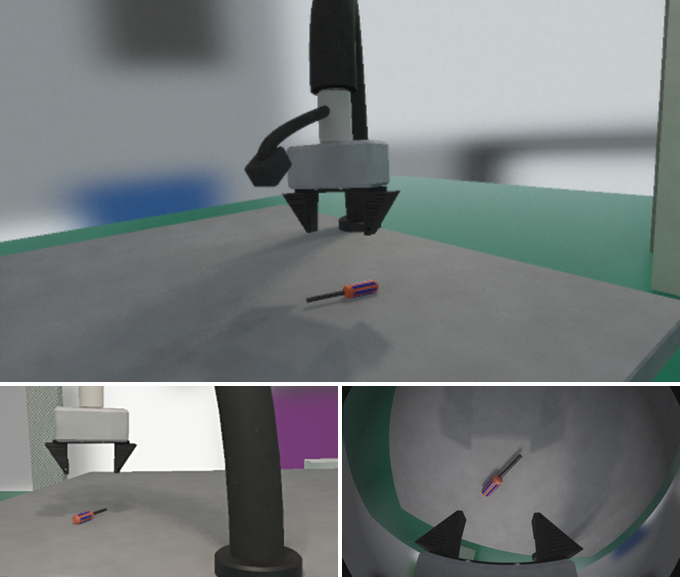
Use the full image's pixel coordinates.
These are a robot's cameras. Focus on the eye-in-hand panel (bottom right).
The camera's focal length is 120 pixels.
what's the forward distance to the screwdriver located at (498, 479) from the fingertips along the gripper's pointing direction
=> The screwdriver located at (498, 479): 6.7 centimeters.
